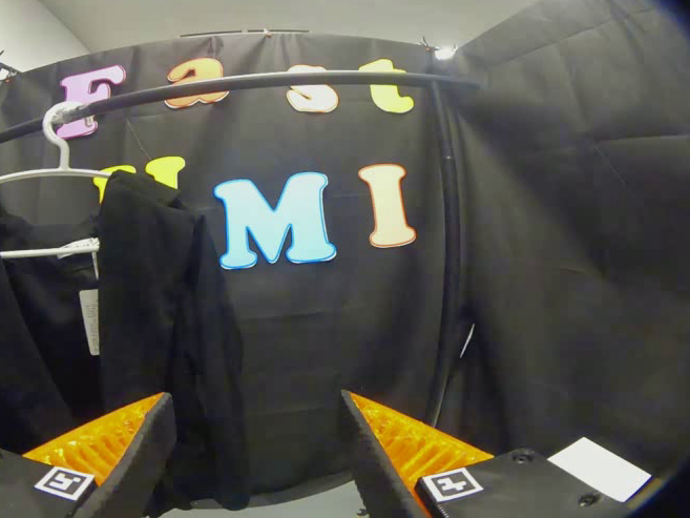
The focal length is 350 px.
Query: Could you estimate how far the surface at (34, 189) is from the camera?
A) 13 inches
B) 28 inches
Result: B
Query: Could you tell me how far apart the surface at (121, 92) and the surface at (225, 48) really are?
A) 54 inches
B) 17 inches
C) 30 inches
Result: B
Query: Does the surface at (64, 91) lie farther from the camera than the surface at (42, 329)?
A) Yes
B) No
Result: A
Query: nearer the camera? the surface at (121, 92) or the surface at (373, 449)
A) the surface at (121, 92)
B) the surface at (373, 449)
Result: B
Query: Between the surface at (34, 189) and the surface at (373, 449), what's the distance?
A) 47 inches
B) 93 inches
C) 185 inches
Result: A
Query: What's the distance from my viewpoint to the surface at (225, 48)?
A) 18 inches
B) 79 inches
C) 38 inches
Result: C
Query: Camera distance of the surface at (286, 394)?
A) 222 inches
B) 124 inches
C) 39 inches
D) 69 inches
Result: C
